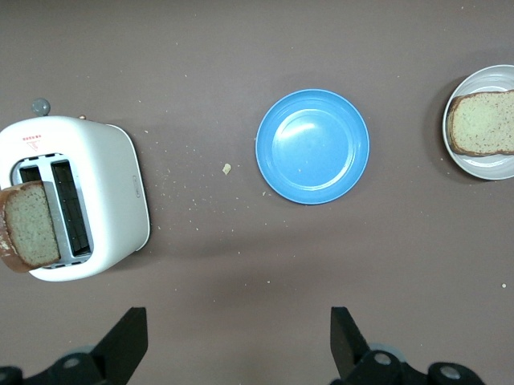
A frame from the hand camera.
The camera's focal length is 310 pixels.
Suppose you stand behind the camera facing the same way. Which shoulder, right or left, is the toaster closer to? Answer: left
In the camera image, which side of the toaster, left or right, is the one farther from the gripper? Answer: left
